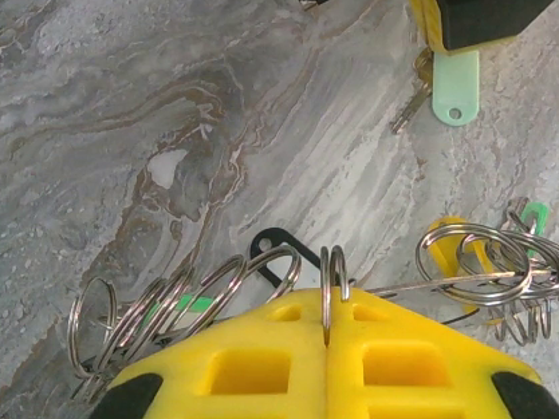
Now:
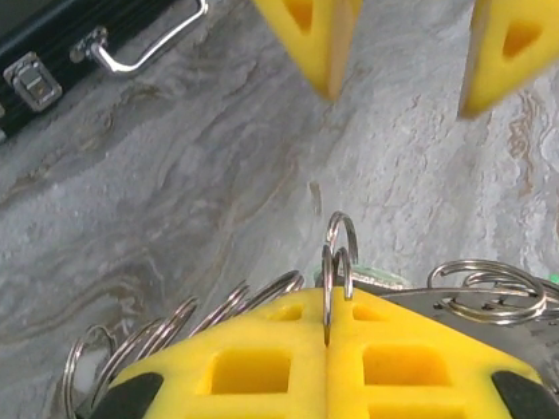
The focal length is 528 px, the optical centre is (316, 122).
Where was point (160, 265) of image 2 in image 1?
[239, 74]
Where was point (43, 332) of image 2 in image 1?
[120, 126]
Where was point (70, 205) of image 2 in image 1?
out of view
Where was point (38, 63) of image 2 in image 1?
out of view
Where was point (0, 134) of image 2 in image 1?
out of view
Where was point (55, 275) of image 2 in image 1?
[128, 71]
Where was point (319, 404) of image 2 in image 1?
on the gripper
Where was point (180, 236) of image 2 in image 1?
[260, 46]
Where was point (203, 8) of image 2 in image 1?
out of view
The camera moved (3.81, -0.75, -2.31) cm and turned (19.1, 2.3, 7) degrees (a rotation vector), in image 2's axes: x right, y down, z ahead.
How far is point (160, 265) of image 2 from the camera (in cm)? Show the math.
In image 1: (239, 74)
Lens distortion: small
Corrected for the turn = (239, 74) rotated by (-19.1, -2.3, -7) degrees = (220, 264)
Shift in x = 220 - 160 = 60 px
Pixels from centre = 220 - 316 = -96 px
Depth = (focal length * move right - pixels from centre * move ahead) / shift = (528 * 3.81 - (-96) * (-2.31)) / 60 = (2011.68 - 221.76) / 60 = 1789.92 / 60 = 29.8 cm
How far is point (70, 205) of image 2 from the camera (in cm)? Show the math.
In image 1: out of view, so can't triangulate
Depth by eye: about 33.8 cm
